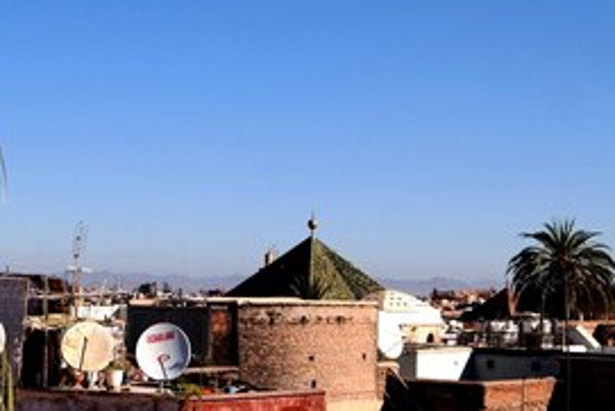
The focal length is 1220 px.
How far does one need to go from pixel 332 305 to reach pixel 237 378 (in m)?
8.29

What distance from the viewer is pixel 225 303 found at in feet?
119

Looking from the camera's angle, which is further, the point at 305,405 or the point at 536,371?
the point at 536,371

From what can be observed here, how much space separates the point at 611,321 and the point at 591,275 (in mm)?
12104

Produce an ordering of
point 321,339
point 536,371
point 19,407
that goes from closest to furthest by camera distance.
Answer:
point 19,407
point 321,339
point 536,371

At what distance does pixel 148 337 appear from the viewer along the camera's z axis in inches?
892

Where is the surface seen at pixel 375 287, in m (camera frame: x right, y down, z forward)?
(3.12, 3.79, 57.85)

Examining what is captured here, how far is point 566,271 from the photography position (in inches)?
2601

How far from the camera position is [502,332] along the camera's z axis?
74.7m

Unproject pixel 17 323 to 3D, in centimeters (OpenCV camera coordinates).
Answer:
(-554, 226, 2298)

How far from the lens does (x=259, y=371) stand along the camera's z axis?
36.4 meters

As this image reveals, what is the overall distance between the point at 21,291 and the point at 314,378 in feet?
53.6

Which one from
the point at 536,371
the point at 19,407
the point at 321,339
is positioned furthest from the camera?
the point at 536,371

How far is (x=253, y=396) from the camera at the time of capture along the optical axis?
75.9 feet

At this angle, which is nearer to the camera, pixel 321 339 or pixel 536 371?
pixel 321 339

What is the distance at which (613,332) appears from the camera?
68.7 m

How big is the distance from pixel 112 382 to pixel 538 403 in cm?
2468

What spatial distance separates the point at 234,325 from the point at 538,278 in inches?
1330

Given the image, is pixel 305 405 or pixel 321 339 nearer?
pixel 305 405

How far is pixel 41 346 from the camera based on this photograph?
79.4ft

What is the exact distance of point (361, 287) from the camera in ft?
178

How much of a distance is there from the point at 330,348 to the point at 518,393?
8.40 metres

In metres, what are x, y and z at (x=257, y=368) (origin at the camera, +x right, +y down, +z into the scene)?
(-1.50, 4.82, 36.40)
